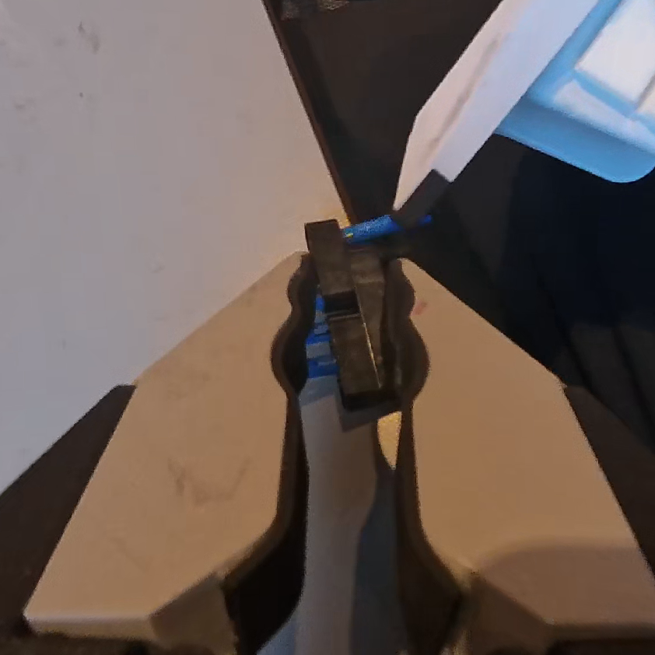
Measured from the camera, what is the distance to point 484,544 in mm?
71

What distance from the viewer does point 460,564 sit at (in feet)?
0.226

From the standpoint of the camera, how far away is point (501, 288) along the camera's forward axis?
25.2cm

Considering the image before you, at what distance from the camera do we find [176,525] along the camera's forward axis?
0.074 meters

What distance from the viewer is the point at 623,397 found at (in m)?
0.228
